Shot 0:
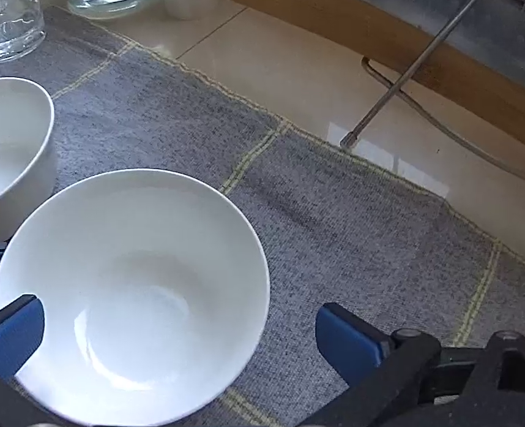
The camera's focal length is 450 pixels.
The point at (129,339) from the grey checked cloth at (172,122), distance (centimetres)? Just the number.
14.7

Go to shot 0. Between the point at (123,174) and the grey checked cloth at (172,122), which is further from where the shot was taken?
grey checked cloth at (172,122)

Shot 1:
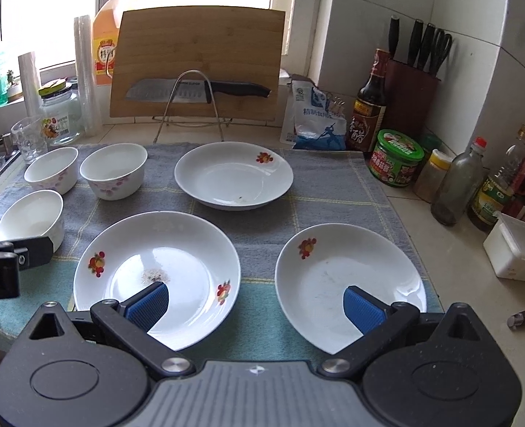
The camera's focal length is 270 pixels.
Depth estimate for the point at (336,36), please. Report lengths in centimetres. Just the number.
49.3

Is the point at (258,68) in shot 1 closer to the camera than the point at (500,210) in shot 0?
No

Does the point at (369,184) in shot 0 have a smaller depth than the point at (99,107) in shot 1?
Yes

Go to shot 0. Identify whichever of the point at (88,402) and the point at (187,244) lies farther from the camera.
point at (187,244)

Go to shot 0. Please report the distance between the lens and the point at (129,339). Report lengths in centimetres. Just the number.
18.9

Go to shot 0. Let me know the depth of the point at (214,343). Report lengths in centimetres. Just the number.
17.7

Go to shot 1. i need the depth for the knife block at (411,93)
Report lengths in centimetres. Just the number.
47.3

